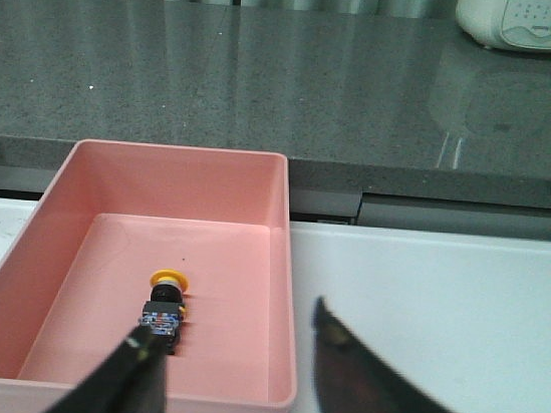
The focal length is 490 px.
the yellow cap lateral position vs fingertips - Left 6.7 cm
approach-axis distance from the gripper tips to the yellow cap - 33.9 cm
